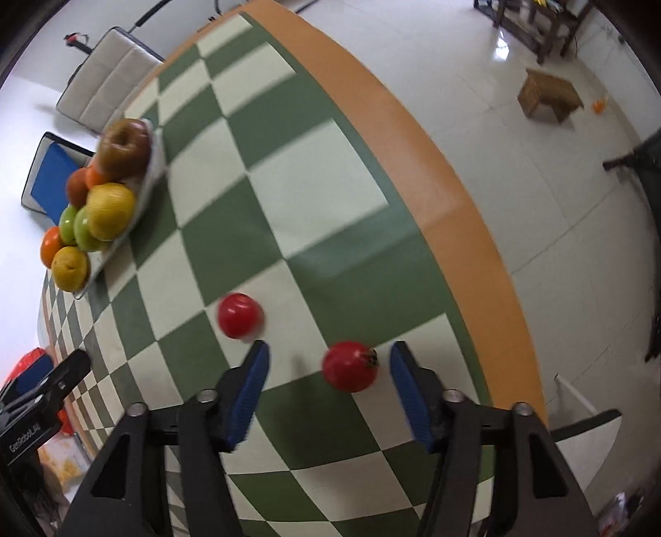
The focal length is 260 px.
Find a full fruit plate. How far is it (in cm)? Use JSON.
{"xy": [155, 163], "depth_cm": 18.0}
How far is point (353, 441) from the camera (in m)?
0.159
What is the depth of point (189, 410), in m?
0.065
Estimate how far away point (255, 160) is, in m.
0.181
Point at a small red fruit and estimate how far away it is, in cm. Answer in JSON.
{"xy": [350, 366], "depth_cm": 13.8}
